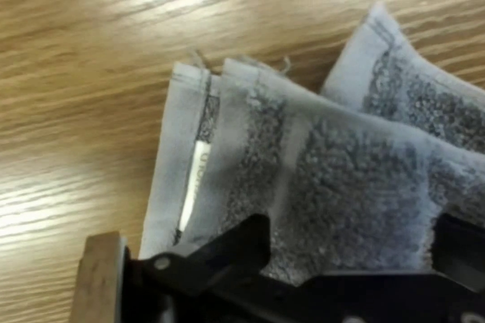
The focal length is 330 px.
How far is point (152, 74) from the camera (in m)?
0.153
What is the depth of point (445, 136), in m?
0.148
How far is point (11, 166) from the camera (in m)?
0.169
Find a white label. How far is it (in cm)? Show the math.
Pixel: (202, 147)
Edge pixels: (183, 230), (203, 142)
Apparent size = sqrt((203 - 183)**2 + (230 - 142)**2) = 90 px
Physical size ~ 4.6 cm
Distance = focal length * physical size / apparent size = 330 * 4.6 / 90 = 16.9 cm
